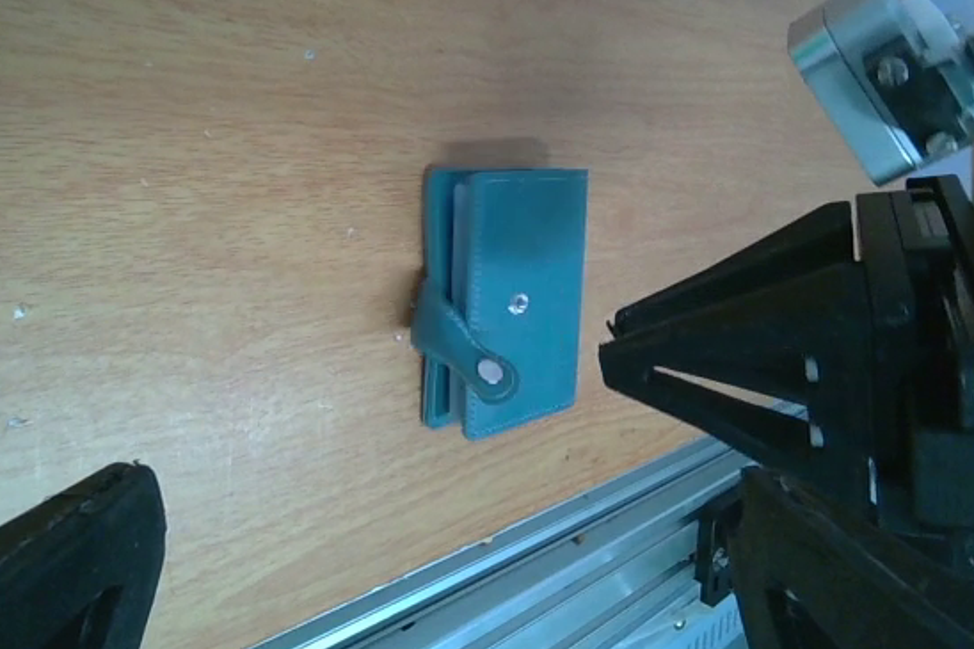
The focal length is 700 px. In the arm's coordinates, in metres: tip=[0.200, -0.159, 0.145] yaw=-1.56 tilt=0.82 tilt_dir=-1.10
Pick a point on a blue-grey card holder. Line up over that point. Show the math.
Blue-grey card holder: pixel (494, 329)
Spot straight below the gripper: (109, 332)
Offset right in the image ~ 0.133 m
Offset up in the image ~ -0.014 m
Image right, in the arm's axes = (cos(yaw), sin(yaw)) = (cos(-1.56), sin(-1.56)) = (0.011, -1.000)
Image up, in the arm's axes = (-sin(yaw), cos(yaw)) = (1.000, 0.011)
Move = offset right * image right + offset up * image up = 0.133 * (0.011, -1.000) + (-0.014) * (1.000, 0.011) = (-0.013, -0.133) m
Goal = tip + move = (0.200, -0.159) + (-0.013, -0.133) = (0.187, -0.292) m
Distance to move = sqrt((-0.013)**2 + (-0.133)**2) = 0.134 m
Lined up already (within 0.02 m)? 0.134 >= 0.02, so no
